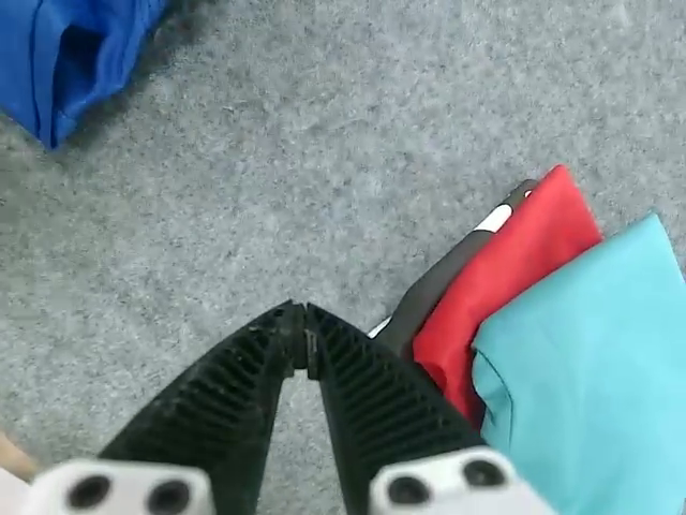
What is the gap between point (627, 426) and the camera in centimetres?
22.0

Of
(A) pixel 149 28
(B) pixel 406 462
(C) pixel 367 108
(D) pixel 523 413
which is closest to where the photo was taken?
(B) pixel 406 462

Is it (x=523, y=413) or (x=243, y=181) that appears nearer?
(x=523, y=413)

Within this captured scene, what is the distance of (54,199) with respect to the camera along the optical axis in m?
0.22

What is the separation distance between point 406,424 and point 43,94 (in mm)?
199

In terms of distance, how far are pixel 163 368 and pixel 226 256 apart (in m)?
0.07

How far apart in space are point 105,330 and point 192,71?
0.13m

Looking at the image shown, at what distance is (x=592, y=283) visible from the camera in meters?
0.22

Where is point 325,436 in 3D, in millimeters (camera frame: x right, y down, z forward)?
(-7, 109, 289)

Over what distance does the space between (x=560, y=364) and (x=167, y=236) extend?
0.19m

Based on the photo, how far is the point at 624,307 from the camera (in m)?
0.23

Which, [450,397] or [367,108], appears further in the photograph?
[367,108]

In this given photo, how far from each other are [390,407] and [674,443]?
212mm

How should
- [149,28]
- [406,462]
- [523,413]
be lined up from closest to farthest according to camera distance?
[406,462] → [523,413] → [149,28]

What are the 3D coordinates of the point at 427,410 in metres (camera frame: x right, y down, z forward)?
(0.017, 0.031, 0.094)

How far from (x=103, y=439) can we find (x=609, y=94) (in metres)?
0.34

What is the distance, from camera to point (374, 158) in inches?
10.09

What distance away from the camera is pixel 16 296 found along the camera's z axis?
0.23 m

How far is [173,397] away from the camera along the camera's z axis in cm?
9.4

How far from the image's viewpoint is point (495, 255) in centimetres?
23.3

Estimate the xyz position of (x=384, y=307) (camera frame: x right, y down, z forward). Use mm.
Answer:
(27, 32, 278)

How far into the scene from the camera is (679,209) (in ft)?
1.03

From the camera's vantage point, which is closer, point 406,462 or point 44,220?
point 406,462
